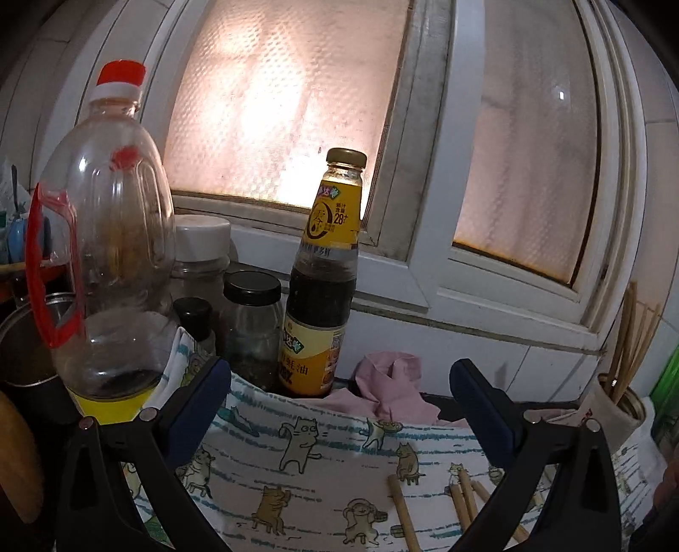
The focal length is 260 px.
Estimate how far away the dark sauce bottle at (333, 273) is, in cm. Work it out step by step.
Real size ≈ 5.5 cm
Edge pixels: (291, 268), (356, 277)
Apparent size = sqrt((356 - 291)^2 + (277 - 268)^2) = 66 px
Depth = focal length * real size / apparent size = 260 * 5.5 / 66 = 21.7 cm
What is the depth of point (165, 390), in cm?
11.5
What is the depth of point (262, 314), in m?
0.22
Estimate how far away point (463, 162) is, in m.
0.22
